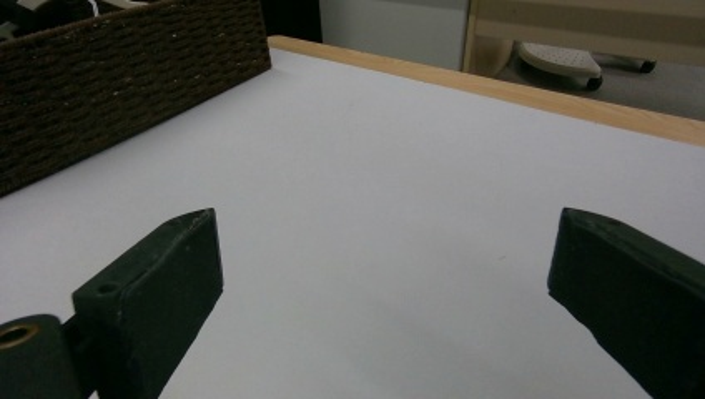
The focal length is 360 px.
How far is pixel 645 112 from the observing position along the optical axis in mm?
410

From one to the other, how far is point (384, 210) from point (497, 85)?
301 mm

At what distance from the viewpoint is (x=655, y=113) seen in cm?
40.4

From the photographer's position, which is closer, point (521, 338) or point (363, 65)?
point (521, 338)

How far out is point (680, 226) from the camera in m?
0.260

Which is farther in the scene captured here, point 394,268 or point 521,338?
point 394,268

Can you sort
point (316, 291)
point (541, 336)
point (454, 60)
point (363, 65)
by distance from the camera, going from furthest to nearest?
point (454, 60), point (363, 65), point (316, 291), point (541, 336)

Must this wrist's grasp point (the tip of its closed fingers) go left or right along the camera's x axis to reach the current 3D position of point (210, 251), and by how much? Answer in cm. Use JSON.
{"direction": "left", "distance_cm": 4.3}

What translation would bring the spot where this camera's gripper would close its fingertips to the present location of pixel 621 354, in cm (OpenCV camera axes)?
(4.8, 2.6, -3.7)

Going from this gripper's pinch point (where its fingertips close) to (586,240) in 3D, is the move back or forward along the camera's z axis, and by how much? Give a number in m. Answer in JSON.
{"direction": "back", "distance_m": 0.032}

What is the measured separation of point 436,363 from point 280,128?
0.298 m

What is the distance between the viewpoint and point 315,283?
249 mm

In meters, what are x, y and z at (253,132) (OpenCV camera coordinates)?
(-0.111, -0.076, 0.407)

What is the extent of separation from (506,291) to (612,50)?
1328mm

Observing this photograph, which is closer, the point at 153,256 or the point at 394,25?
the point at 153,256

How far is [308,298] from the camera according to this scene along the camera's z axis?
0.240m

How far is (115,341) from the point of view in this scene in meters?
0.060

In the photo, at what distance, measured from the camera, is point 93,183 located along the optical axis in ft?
1.175

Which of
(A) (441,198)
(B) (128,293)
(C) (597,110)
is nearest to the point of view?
(B) (128,293)

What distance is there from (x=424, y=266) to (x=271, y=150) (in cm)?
20.8

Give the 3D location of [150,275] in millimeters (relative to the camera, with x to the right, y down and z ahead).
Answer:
(-37, 14, 66)

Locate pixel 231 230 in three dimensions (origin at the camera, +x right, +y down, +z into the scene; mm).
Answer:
(-97, 25, 294)

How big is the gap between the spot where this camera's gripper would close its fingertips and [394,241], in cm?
16.3

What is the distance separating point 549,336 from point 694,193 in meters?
0.193

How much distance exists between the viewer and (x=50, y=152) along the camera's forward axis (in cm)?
36.1

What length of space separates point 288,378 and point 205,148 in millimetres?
273

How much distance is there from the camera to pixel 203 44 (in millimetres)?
444
